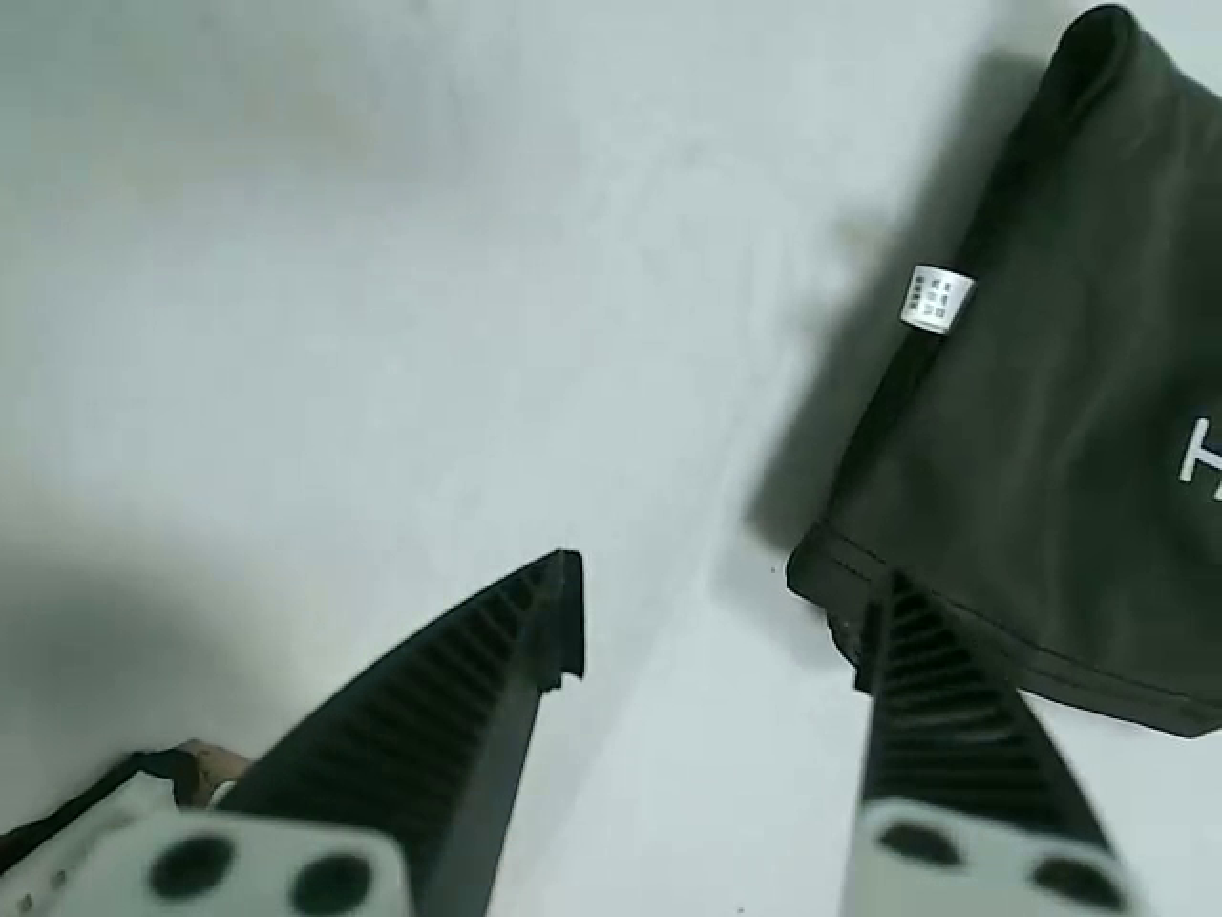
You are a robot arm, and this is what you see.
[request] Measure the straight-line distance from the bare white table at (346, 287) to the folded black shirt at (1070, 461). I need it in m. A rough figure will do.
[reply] I get 0.20 m.
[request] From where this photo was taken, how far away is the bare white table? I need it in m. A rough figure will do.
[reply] About 0.22 m.
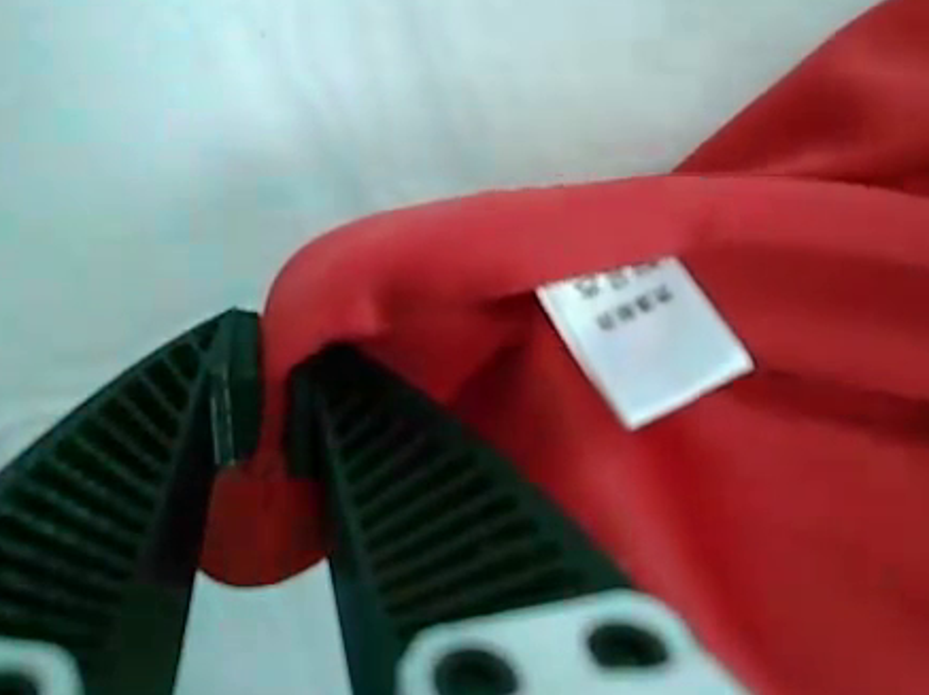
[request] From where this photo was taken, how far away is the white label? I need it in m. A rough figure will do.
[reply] About 0.13 m.
